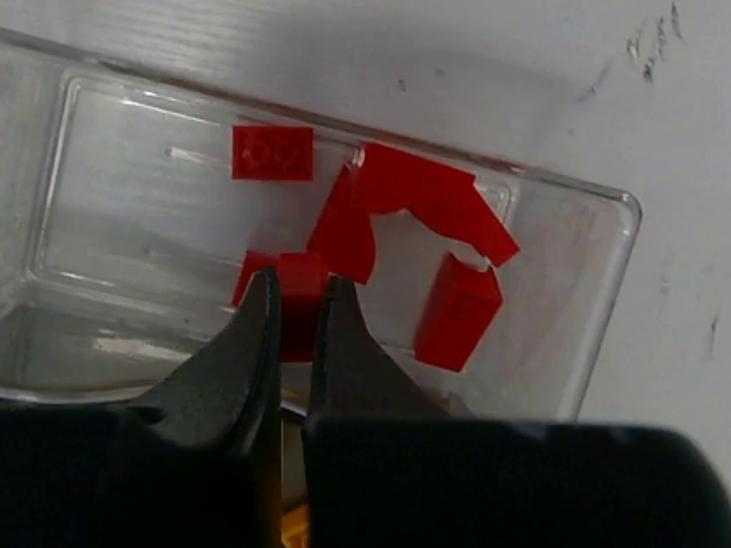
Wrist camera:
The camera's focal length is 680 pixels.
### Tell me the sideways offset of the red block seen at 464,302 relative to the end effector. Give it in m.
right: 0.046 m

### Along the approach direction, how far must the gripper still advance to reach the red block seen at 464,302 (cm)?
~3.1 cm

